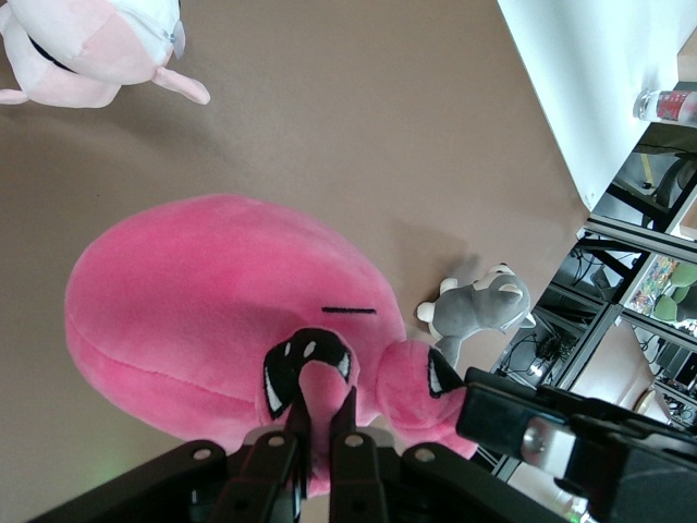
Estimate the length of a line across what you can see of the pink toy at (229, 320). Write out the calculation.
True size: about 17.9 cm
Endpoints: (81, 258), (457, 417)
Size in the image = sqrt((457 - 81)^2 + (417 - 258)^2) = 408 px
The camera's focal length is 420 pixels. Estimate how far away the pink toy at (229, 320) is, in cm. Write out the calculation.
Depth = focal length * true size / size in the image = 420 * 17.9 / 408 = 18.4 cm
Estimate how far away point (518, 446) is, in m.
0.20
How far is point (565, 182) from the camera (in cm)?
99.6
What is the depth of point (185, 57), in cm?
44.4
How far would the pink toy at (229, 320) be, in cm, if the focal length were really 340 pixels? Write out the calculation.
Depth = focal length * true size / size in the image = 340 * 17.9 / 408 = 14.9 cm
